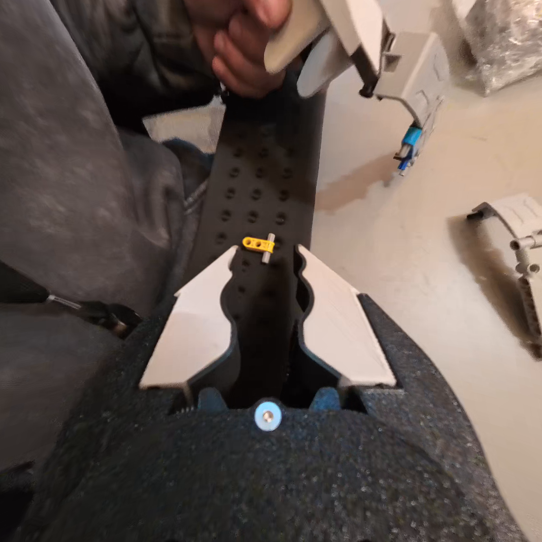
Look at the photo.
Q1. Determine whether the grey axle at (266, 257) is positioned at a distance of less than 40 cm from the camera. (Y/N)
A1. Y

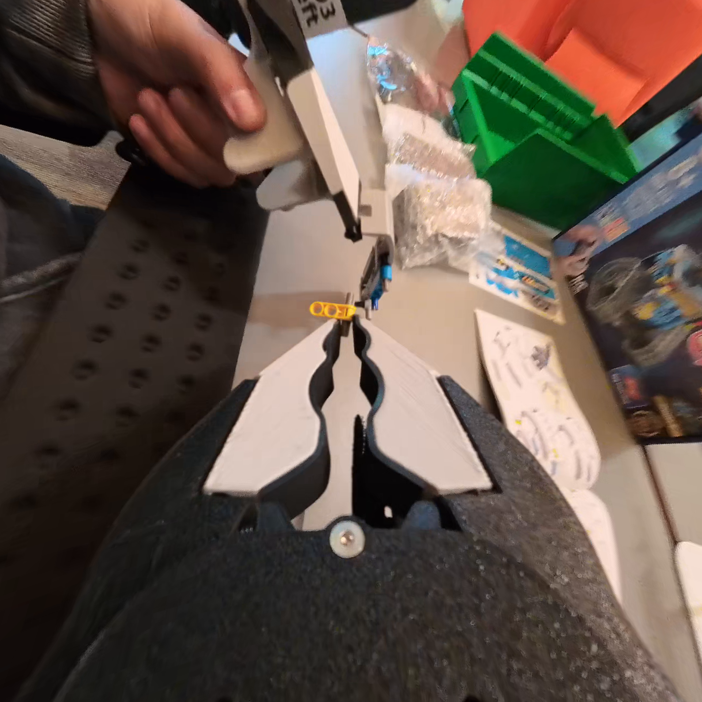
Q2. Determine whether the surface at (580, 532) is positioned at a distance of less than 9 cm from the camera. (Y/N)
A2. Y

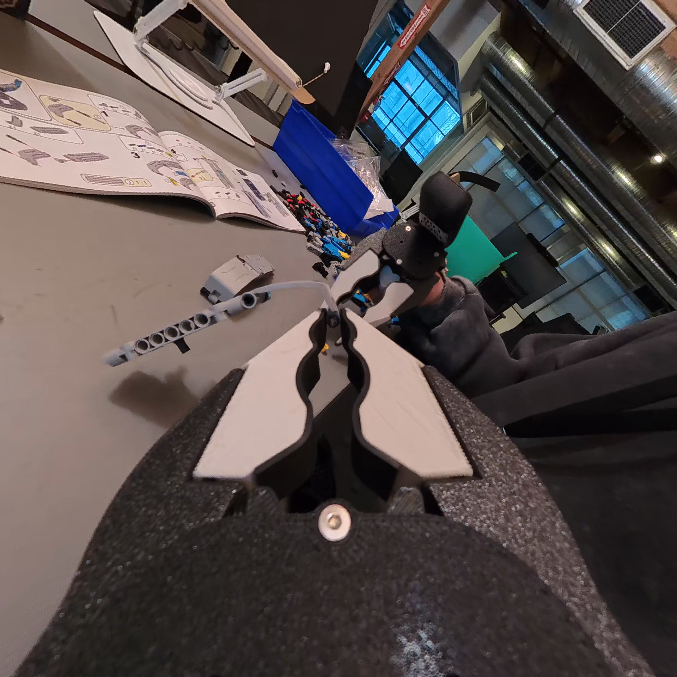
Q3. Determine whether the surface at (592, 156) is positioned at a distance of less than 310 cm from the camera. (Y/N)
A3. N

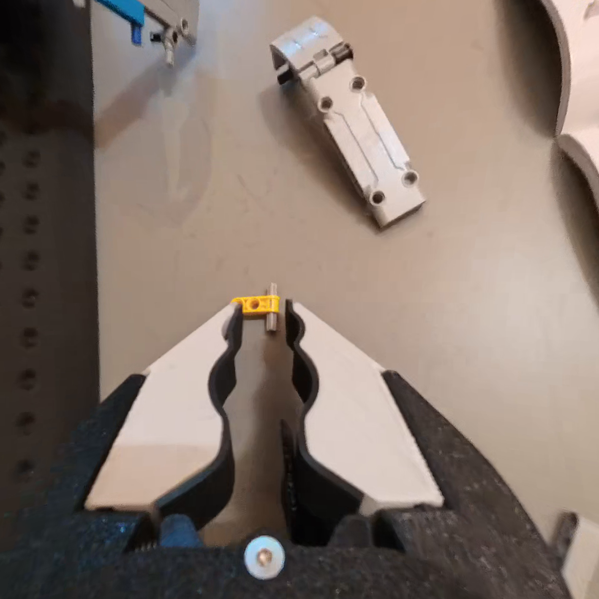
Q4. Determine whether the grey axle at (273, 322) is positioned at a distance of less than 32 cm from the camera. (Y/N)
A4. Y

